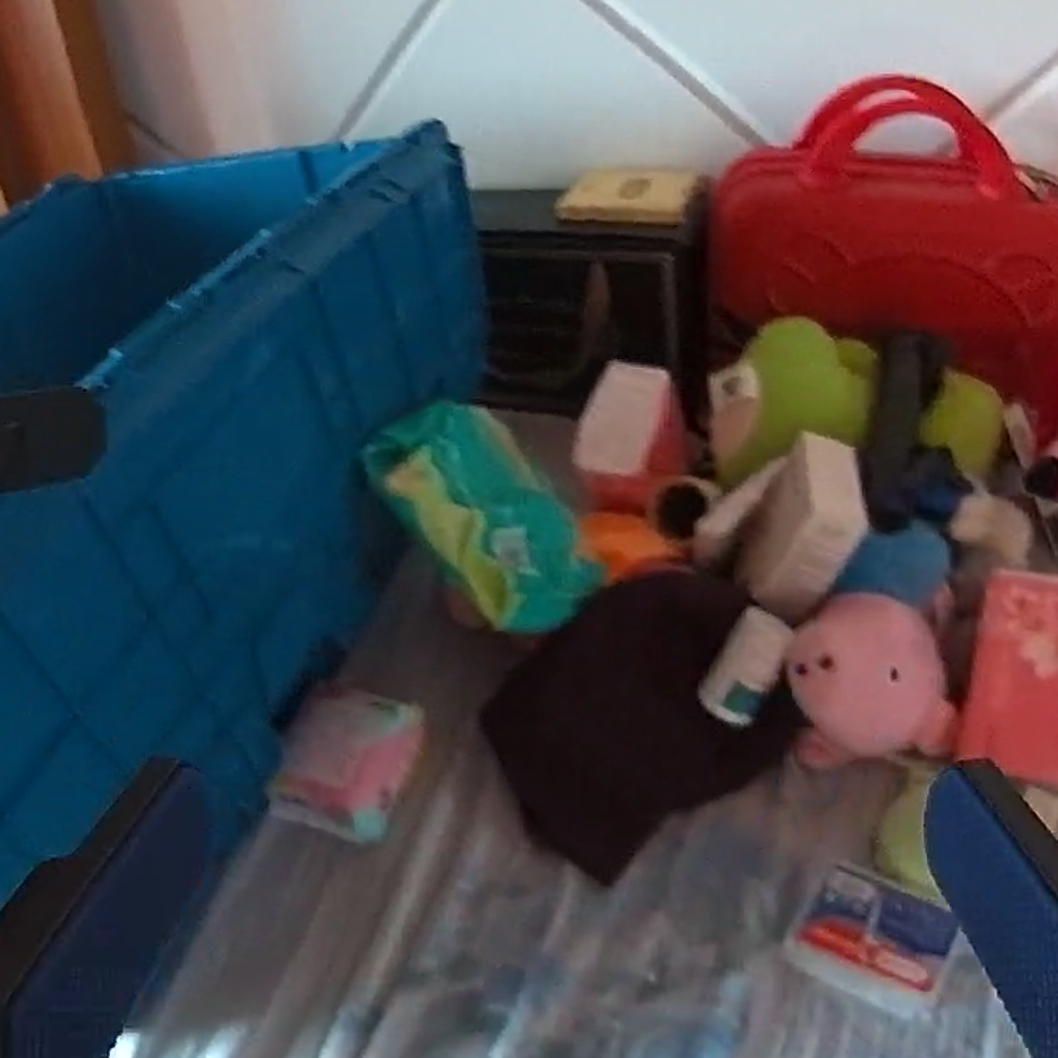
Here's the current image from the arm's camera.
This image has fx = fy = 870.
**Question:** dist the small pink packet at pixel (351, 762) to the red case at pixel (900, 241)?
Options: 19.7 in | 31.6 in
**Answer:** 19.7 in

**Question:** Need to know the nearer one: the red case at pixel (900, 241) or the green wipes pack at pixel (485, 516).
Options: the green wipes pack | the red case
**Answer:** the green wipes pack

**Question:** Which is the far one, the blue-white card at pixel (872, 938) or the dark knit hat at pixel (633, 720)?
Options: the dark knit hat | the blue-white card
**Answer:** the dark knit hat

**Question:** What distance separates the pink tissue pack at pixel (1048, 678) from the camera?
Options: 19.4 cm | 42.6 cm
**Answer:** 42.6 cm

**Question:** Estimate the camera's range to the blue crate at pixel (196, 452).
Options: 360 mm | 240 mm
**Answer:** 360 mm

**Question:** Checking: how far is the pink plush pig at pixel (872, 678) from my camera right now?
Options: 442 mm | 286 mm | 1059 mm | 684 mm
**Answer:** 442 mm

